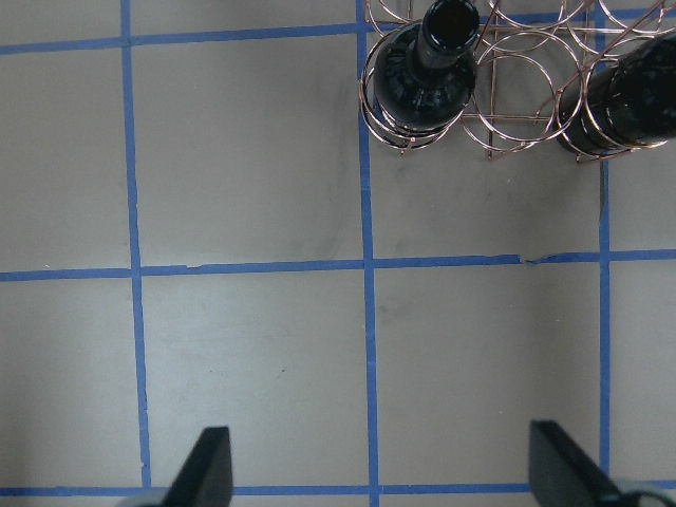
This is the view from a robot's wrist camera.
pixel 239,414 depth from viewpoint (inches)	20.3
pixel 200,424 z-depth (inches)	20.4
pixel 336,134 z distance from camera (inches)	19.5
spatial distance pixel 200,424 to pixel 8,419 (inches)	8.4
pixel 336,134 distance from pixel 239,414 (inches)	12.2
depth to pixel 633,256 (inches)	19.2
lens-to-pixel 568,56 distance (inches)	18.9
